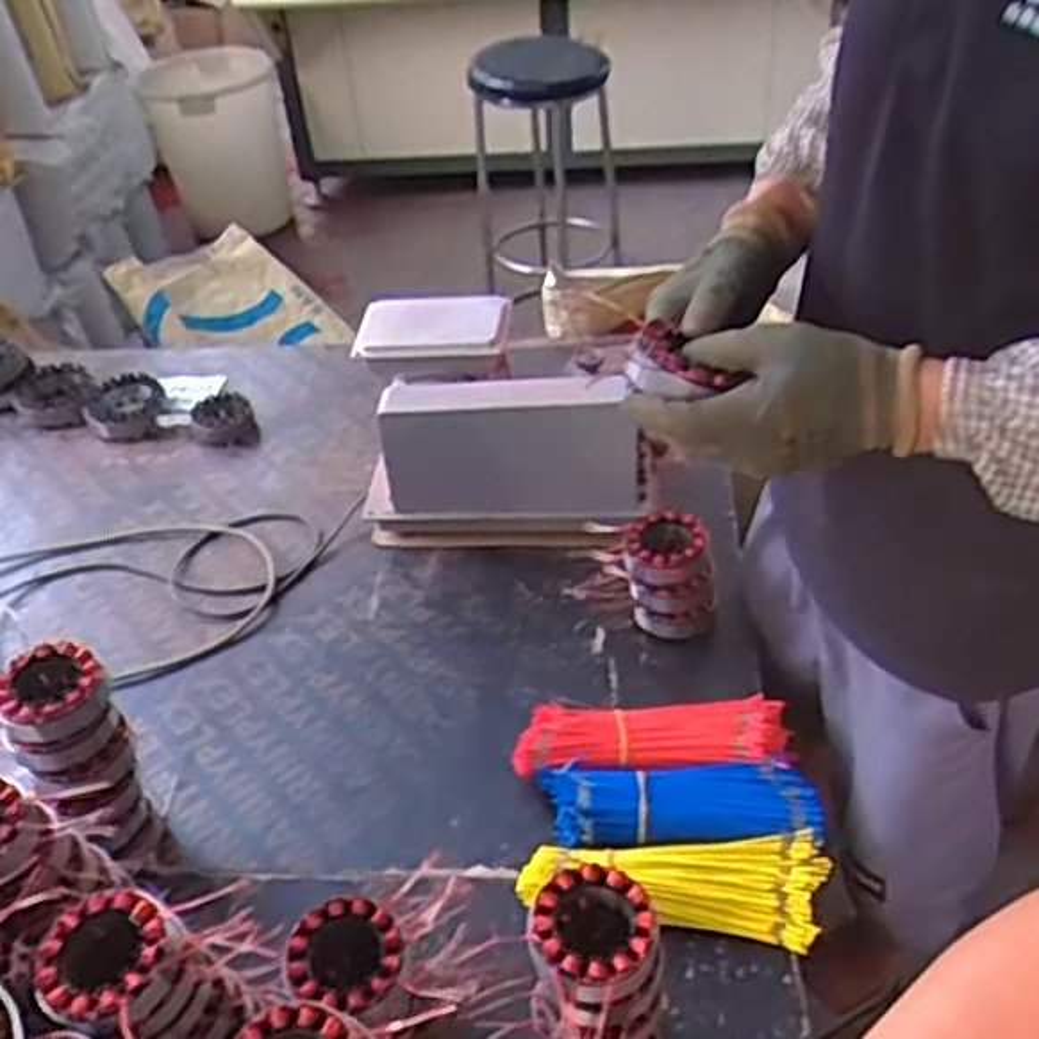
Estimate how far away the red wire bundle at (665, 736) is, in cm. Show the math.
Edge pixels: (514, 748), (788, 731)
Real size ≈ 26.6 cm
Size in the image = √((788 - 514)² + (748 - 731)²) = 275 px
Focal length ≈ 1050 px
Distance = focal length · real size / size in the image = 1050 · 26.6 / 275 = 101.6 cm
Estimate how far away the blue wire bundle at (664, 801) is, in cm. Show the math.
Edge pixels: (551, 808), (822, 803)
Real size ≈ 24.6 cm
Size in the image = √((822 - 551)² + (808 - 803)²) = 271 px
Distance = focal length · real size / size in the image = 1050 · 24.6 / 271 = 95.3 cm
